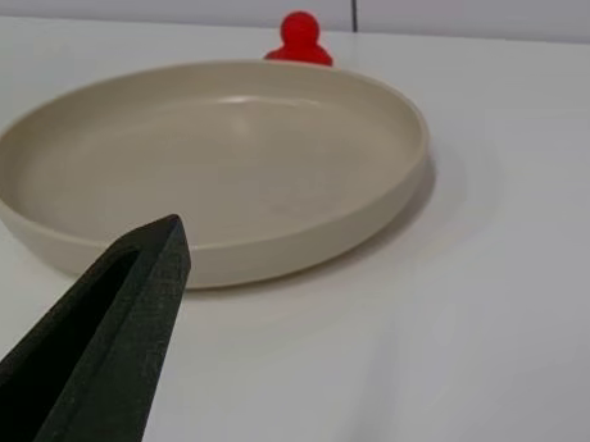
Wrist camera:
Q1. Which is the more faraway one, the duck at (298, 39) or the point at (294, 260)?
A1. The duck at (298, 39).

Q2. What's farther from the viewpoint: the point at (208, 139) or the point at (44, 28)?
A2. The point at (44, 28).

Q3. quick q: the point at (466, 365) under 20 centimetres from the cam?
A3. No.

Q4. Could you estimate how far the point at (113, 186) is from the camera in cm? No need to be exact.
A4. ~43 centimetres.

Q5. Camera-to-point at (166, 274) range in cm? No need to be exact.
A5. ~12 centimetres.

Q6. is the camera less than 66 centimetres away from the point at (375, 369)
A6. Yes.

